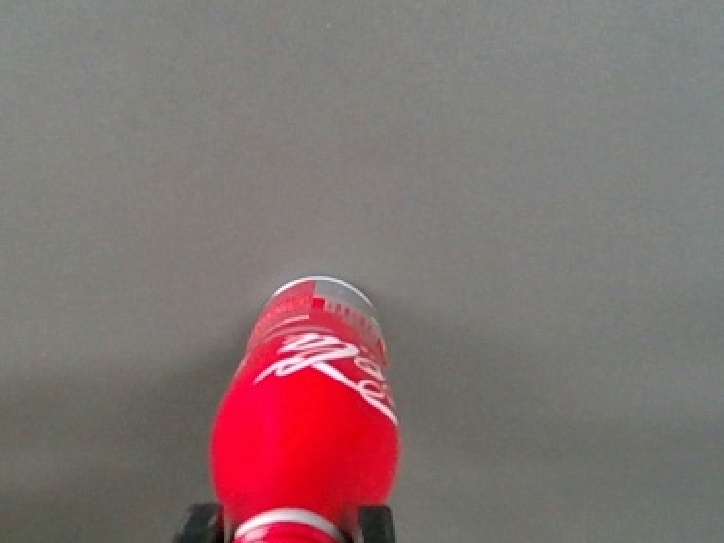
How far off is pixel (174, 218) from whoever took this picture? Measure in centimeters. 29.7 cm.
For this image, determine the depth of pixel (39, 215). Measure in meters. 0.292 m.
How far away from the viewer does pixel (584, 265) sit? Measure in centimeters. 31.6 cm.
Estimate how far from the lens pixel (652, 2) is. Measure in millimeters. 300 mm.
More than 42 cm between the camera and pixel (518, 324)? No.
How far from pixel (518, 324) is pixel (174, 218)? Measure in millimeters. 148 mm.
